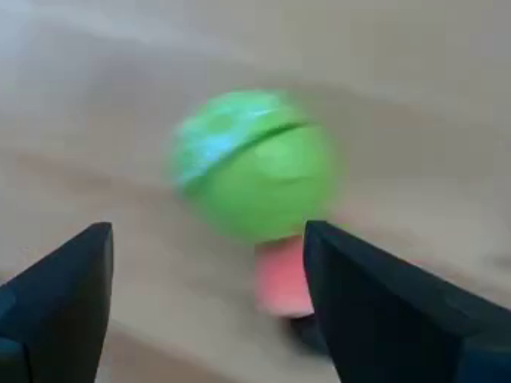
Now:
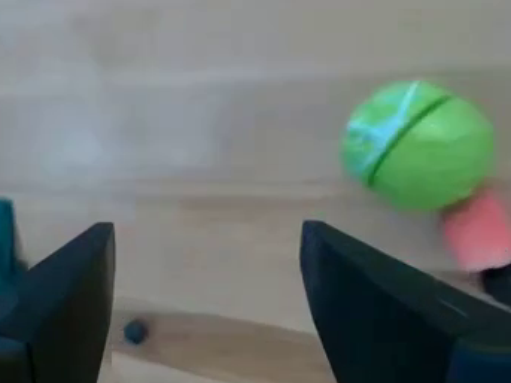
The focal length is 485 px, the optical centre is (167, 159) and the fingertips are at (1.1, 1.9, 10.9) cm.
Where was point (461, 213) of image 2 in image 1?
[279, 253]
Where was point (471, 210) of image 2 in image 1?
[292, 252]
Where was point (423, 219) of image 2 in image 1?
[243, 251]
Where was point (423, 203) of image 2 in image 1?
[245, 234]
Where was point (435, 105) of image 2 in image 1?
[281, 130]
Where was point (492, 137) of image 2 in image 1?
[332, 181]
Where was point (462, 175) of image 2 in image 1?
[291, 215]
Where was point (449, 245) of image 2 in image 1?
[260, 283]
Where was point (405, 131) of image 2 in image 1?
[239, 152]
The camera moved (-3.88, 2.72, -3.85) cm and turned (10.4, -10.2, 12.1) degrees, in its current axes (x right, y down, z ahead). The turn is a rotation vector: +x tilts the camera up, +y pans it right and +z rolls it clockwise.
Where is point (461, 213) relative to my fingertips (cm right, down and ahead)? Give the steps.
Same point in image 1: (279, 253)
Lens distortion: small
Corrected for the turn = (279, 253) rotated by (-10.4, 10.2, -12.1) degrees = (413, 319)
Shift in y = 319 - 213 = 106 px
Pixels from centre = 319 - 159 = 160 px
Depth = (focal length × move down - pixels from centre × move ahead) / shift = (485 × 2.72 - 160 × (-3.85)) / 106 = (1319.2 - (-616)) / 106 = 1935.2 / 106 = 18.3 cm
Right of the camera = (x - centre x) × depth / focal length = (461 - 167) × 18.3 / 485 = 11.1 cm
Down from the camera = (y - centre y) × depth / focal length = (213 - 159) × 18.3 / 485 = 2.0 cm
From the fingertips = (right, down, depth) - fingertips = (11.1, 2.0, 18.3) - (1.1, 1.9, 10.9) = (10.0, 0.1, 7.4) cm
Between the fingers? no
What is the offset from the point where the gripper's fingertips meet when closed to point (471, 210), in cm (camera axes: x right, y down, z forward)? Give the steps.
Same point in image 1: (292, 252)
Lens distortion: small
Corrected for the turn = (292, 252) rotated by (-10.4, 10.2, -12.1) degrees = (428, 315)
Shift in y = 315 - 210 = 105 px
Pixels from centre = 315 - 159 = 156 px
Depth = (focal length × move down - pixels from centre × move ahead) / shift = (485 × 2.72 - 156 × (-3.85)) / 105 = (1319.2 - (-600.6)) / 105 = 1919.8 / 105 = 18.3 cm
Right of the camera = (x - centre x) × depth / focal length = (471 - 167) × 18.3 / 485 = 11.5 cm
Down from the camera = (y - centre y) × depth / focal length = (210 - 159) × 18.3 / 485 = 1.9 cm
From the fingertips = (right, down, depth) - fingertips = (11.5, 1.9, 18.3) - (1.1, 1.9, 10.9) = (10.4, 0.0, 7.4) cm
Between the fingers? no
